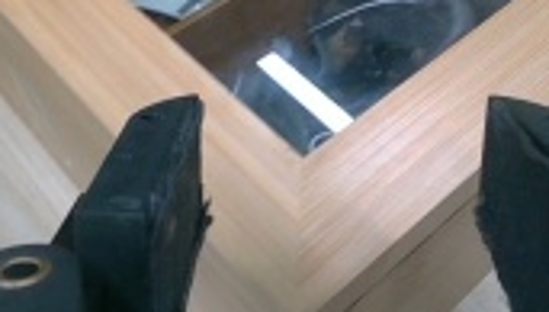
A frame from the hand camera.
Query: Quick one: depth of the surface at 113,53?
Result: Its depth is about 149 millimetres.
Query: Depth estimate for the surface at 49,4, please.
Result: 159 millimetres or so.
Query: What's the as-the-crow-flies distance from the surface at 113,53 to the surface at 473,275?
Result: They're about 113 millimetres apart.
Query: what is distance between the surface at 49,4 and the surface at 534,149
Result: About 117 millimetres apart.
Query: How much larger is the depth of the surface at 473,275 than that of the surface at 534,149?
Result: That's about 111 millimetres.
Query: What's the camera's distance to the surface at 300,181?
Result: Looks like 128 millimetres.
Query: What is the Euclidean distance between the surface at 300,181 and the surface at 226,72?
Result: That's roughly 69 millimetres.
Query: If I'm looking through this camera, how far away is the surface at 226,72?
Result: About 189 millimetres from the camera.
